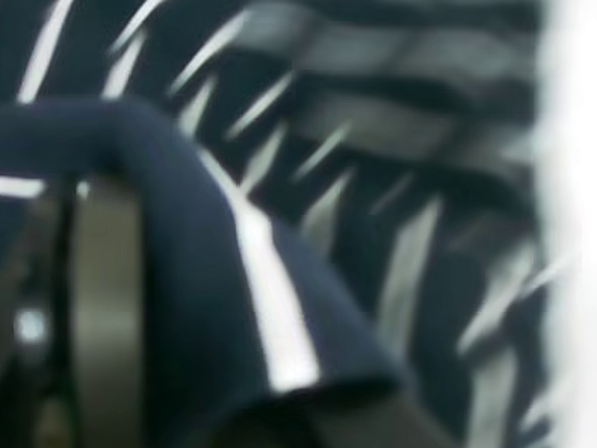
What's the distance from my viewpoint to the surface at (396, 58), in centimeters?
29.4 cm
Distance of the surface at (351, 418) relative to the surface at (396, 58), in centimeters?
23.1 cm
How far back from the lens is the surface at (584, 223), in centimeters?
29.3 cm
Is distance camera to the surface at (570, 96) smaller than 40 cm?
yes
Given 40 cm, is the surface at (384, 80) nearer the camera than that?
yes
Estimate the distance from the camera to the surface at (442, 103). Report lengths in centimeters.
29.6 cm
